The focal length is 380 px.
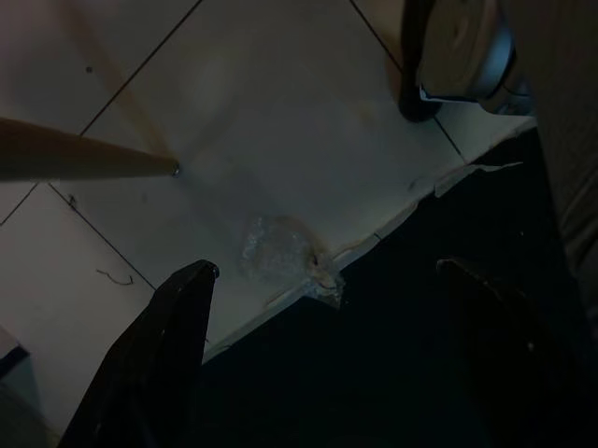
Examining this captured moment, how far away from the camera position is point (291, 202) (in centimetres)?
63.3

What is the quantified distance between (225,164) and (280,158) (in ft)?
0.304

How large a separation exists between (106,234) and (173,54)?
0.345 meters

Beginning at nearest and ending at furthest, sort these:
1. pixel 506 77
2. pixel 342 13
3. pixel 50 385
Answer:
pixel 506 77 < pixel 342 13 < pixel 50 385

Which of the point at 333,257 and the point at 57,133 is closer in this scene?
the point at 57,133

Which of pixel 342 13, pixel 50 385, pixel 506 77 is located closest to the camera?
pixel 506 77

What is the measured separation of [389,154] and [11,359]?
90.9 centimetres

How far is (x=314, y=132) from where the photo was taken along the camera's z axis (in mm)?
594

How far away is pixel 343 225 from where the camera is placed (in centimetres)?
63.6

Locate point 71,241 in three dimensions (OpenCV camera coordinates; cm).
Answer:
(-43.6, 3.4, 71.5)

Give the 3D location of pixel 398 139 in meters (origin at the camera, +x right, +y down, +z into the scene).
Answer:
(0.148, -0.129, 0.586)

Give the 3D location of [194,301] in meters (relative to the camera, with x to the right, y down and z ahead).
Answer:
(-0.026, 0.019, 0.093)

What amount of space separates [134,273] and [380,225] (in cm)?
46.6

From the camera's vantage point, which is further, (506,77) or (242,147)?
(242,147)

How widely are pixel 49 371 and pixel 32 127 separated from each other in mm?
808

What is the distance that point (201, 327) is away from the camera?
9.5 cm

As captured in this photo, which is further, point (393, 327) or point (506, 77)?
point (393, 327)

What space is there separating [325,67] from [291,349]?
494 millimetres

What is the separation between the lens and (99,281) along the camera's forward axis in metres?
0.739

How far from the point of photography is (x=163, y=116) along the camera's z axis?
61.3 centimetres

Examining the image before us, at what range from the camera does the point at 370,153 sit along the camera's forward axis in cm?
59.6

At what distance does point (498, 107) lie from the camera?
0.255 metres

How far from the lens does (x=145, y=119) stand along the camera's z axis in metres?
0.618
